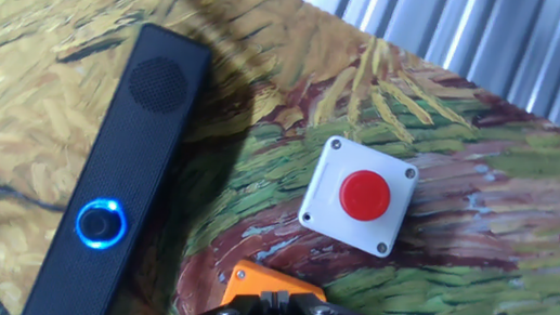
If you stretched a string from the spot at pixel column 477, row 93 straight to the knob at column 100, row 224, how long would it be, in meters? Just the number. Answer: 0.326
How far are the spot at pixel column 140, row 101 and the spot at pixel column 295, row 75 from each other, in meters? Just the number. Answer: 0.134
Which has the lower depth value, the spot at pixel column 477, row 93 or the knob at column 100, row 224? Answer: knob at column 100, row 224
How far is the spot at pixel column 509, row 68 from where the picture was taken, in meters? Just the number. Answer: 0.427
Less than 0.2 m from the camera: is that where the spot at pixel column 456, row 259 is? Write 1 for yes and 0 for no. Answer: 0
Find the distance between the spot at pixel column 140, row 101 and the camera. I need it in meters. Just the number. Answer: 0.376
